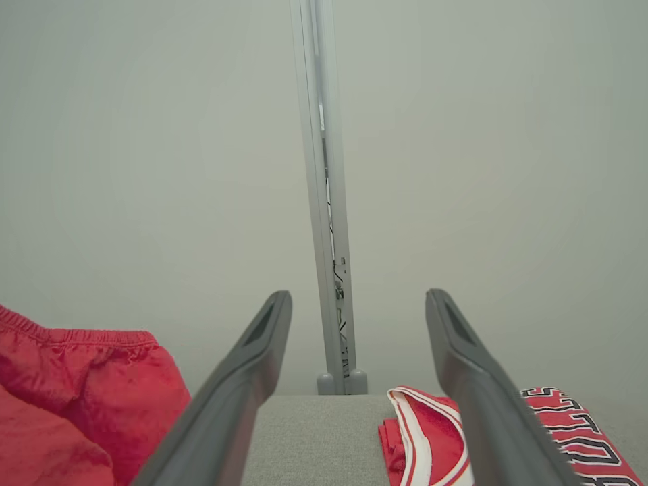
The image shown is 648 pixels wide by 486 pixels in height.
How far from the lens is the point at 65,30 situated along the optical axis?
2.209 feet

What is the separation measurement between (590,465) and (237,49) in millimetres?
760

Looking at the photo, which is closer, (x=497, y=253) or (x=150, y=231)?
(x=497, y=253)

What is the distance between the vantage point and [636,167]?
1.825 feet

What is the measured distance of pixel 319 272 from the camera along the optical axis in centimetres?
67.9

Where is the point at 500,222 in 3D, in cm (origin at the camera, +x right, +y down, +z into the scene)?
(33.8, -4.0, 61.4)

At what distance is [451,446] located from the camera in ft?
0.894

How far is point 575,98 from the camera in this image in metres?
0.562

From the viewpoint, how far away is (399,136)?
62.2 centimetres

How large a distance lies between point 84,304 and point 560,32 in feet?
3.507

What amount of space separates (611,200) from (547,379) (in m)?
0.378

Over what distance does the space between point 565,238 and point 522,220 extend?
0.091m

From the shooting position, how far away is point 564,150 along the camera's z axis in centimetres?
57.6

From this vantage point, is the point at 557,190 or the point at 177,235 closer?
the point at 557,190

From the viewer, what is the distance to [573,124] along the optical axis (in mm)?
567

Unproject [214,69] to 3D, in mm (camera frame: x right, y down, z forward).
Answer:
(-196, -315, 648)

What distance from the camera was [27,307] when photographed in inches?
30.52

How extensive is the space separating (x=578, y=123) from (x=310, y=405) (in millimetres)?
651

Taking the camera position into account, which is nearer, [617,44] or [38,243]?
[617,44]

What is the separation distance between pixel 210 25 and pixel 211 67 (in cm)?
7.0

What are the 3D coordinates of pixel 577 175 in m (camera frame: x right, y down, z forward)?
(0.465, -0.126, 0.577)
